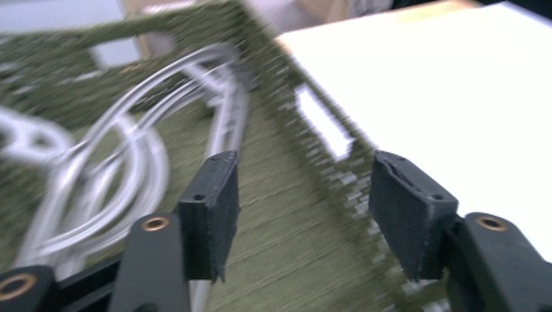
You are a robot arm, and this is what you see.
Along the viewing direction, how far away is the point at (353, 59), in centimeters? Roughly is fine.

About 46 cm.

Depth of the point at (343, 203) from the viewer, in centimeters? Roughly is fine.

About 23 cm.

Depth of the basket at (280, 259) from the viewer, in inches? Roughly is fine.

About 9 in.

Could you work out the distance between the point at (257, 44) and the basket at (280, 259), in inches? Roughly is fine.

About 9 in.

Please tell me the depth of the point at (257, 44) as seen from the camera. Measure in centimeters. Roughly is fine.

About 31 cm.

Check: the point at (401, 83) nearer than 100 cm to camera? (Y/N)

Y.

